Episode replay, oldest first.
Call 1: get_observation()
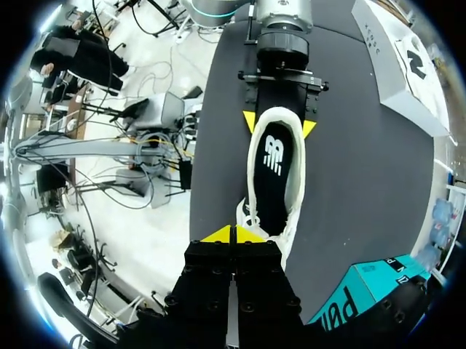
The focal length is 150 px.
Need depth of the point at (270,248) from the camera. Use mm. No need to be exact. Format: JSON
{"value_mm": 82}

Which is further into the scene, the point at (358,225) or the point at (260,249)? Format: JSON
{"value": "point at (358,225)"}

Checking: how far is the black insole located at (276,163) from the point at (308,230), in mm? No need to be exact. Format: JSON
{"value_mm": 154}

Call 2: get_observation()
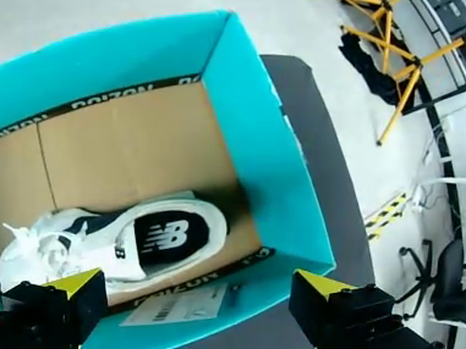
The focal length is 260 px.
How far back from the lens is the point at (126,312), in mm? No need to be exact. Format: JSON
{"value_mm": 251}

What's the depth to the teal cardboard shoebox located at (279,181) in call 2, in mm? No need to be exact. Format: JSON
{"value_mm": 280}

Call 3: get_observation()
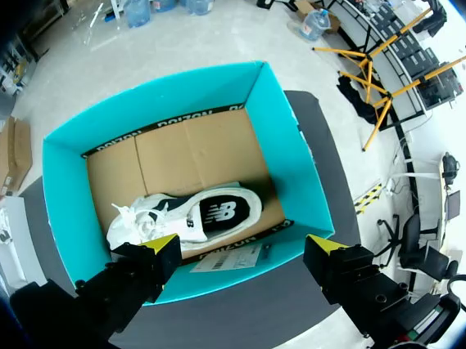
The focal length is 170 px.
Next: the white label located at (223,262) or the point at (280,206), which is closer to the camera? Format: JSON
{"value": "white label located at (223,262)"}

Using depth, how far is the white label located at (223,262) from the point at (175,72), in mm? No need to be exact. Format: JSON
{"value_mm": 1396}

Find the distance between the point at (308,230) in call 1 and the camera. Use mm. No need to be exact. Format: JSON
{"value_mm": 263}

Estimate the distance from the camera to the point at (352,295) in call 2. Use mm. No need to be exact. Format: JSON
{"value_mm": 75}

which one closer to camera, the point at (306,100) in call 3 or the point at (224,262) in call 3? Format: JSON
{"value": "point at (224,262) in call 3"}

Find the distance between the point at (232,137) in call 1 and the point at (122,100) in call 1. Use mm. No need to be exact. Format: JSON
{"value_mm": 1870}

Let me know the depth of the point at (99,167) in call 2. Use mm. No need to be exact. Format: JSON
{"value_mm": 308}

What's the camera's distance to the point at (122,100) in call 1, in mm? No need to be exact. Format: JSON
{"value_mm": 1335}

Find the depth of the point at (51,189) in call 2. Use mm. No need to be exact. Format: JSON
{"value_mm": 281}

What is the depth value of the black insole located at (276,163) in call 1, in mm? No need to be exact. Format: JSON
{"value_mm": 235}

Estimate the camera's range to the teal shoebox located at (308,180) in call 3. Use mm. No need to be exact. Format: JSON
{"value_mm": 238}

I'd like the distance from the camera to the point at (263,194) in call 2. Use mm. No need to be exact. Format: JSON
{"value_mm": 319}

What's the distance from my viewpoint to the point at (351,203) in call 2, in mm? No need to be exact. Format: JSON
{"value_mm": 457}

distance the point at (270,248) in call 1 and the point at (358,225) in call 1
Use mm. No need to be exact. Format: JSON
{"value_mm": 295}

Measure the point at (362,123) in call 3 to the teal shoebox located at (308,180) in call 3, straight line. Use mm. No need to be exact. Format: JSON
{"value_mm": 1906}

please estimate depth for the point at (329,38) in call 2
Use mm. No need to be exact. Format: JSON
{"value_mm": 1662}

